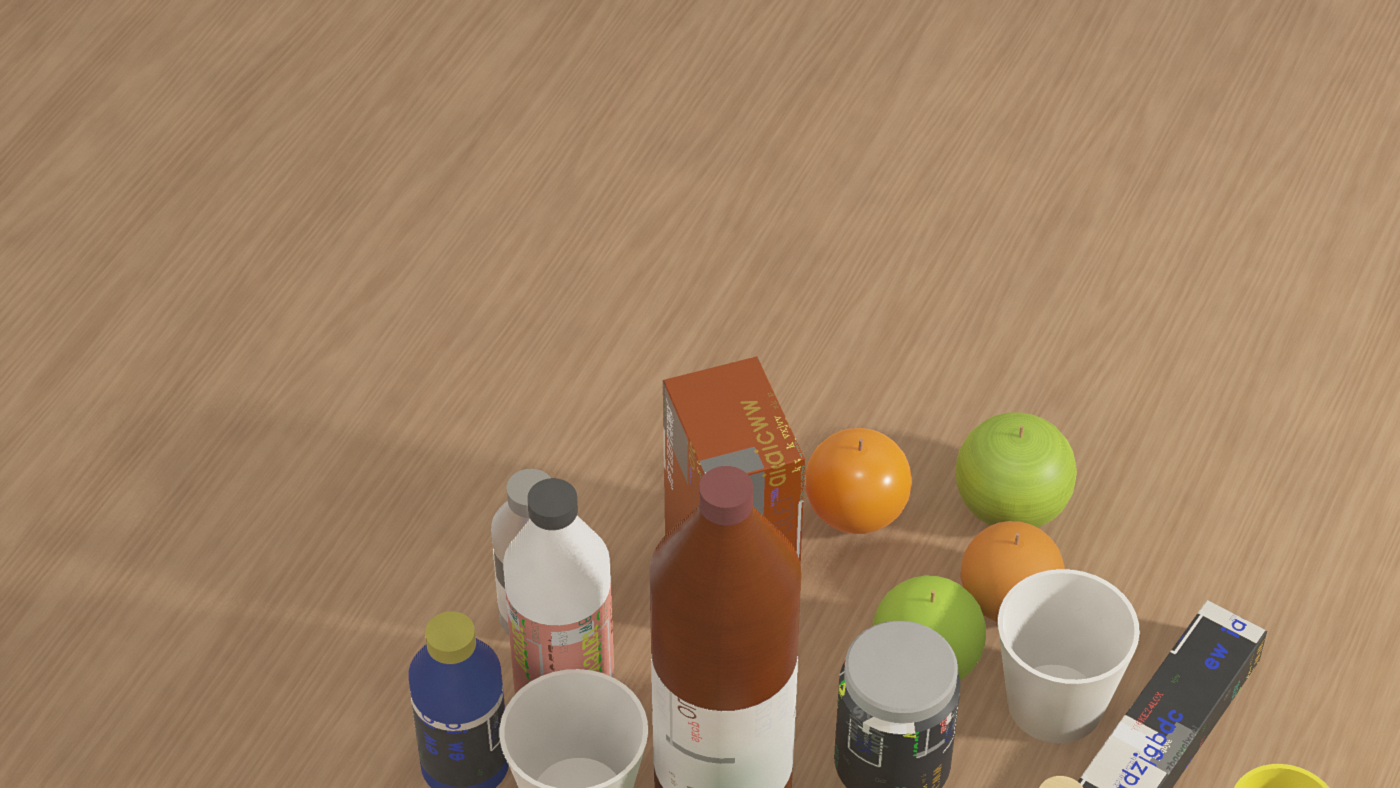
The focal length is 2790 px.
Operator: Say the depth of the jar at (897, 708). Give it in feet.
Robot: 6
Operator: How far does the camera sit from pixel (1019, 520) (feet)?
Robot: 6
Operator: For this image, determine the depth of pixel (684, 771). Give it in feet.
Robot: 6
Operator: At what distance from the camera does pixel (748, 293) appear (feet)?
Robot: 7
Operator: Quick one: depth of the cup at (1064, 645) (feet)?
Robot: 6
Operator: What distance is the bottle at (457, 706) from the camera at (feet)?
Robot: 6
